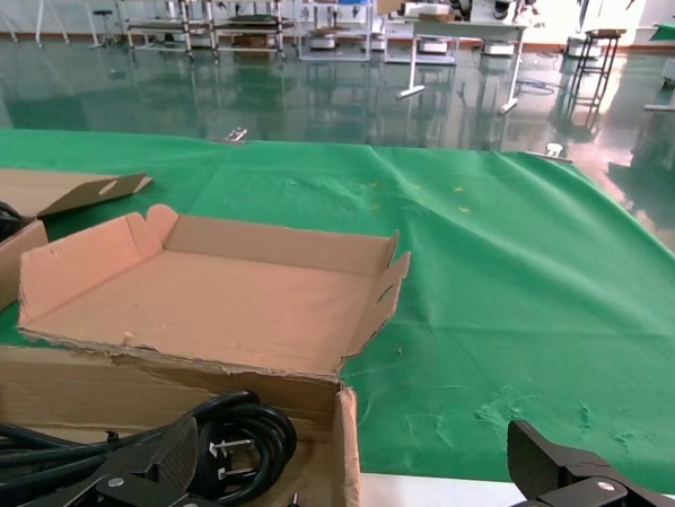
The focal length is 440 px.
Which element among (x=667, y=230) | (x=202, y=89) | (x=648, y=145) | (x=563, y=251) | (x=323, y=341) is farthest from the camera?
(x=202, y=89)

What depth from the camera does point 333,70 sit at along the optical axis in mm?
4482

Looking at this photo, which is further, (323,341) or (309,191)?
(309,191)

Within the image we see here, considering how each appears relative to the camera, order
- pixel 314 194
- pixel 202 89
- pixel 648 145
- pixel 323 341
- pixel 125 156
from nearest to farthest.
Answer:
pixel 323 341 → pixel 314 194 → pixel 125 156 → pixel 648 145 → pixel 202 89

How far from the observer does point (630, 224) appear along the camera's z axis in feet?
1.623

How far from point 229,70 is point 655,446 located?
496.0cm

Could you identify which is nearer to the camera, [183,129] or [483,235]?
[483,235]

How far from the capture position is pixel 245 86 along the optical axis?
13.350ft

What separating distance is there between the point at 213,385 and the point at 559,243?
1.235 ft

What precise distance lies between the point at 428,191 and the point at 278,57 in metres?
5.030

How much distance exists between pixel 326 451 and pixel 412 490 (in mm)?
55

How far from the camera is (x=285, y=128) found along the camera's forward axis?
3.194 m

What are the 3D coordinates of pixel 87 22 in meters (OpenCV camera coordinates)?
(-3.003, -2.782, 5.234)

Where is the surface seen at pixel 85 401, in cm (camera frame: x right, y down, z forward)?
(-16.2, 9.5, 28.2)

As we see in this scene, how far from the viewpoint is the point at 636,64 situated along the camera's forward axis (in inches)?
178.45

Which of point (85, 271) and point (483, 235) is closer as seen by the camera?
point (85, 271)

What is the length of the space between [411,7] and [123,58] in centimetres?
352.2

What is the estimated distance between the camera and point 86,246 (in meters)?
0.372

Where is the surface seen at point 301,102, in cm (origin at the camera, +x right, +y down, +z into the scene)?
(-29.6, -126.3, 367.4)

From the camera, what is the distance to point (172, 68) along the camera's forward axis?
183.96 inches

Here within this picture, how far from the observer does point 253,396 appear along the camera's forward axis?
25.5 cm

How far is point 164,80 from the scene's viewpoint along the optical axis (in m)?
4.246

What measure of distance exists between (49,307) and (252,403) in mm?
189
